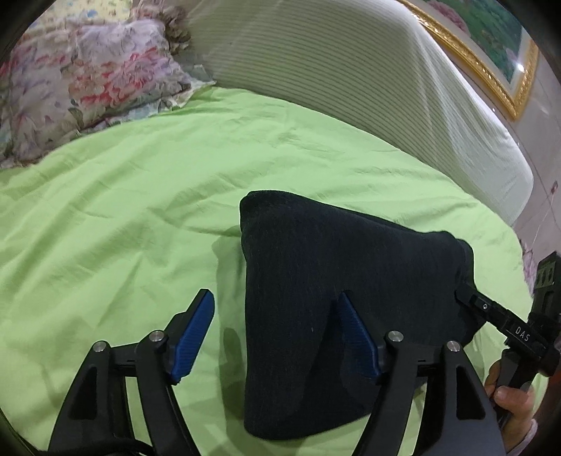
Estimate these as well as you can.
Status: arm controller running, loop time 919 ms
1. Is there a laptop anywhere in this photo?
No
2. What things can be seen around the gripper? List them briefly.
Dark cloth, green sheet, floral pillow, pale ribbed fabric, gold picture frame
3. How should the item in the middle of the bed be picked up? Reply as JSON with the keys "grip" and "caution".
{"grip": "pinch a raised fold or edge of the fabric", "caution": "avoid catching the sheet underneath"}
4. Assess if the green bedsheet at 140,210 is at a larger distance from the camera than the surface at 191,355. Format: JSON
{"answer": true}
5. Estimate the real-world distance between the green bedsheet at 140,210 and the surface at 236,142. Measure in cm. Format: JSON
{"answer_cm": 18}
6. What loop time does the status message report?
919 ms
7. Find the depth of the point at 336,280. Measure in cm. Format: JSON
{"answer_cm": 13}
